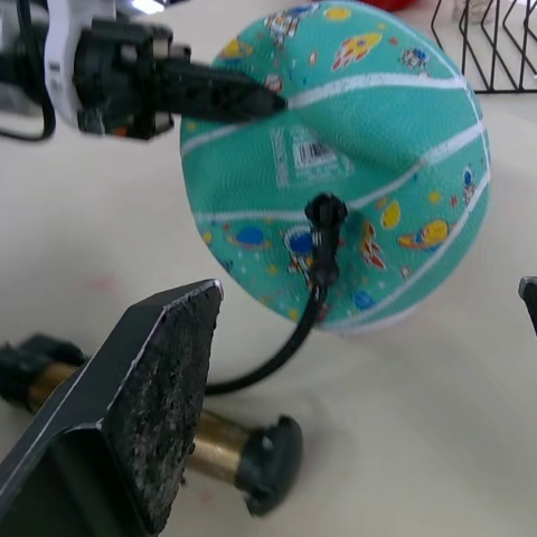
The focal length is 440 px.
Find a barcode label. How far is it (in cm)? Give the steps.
Location: (312, 153)
Opposite edges: (294, 156), (332, 151)
Apparent span = √((332 − 294)² + (156 − 151)²) = 38 px
Physical span ≈ 2.2 cm
Depth = focal length × physical span / apparent span = 440 × 2.2 / 38 = 25.5 cm
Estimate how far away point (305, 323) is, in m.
0.218
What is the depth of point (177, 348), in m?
0.076
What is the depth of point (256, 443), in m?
0.208
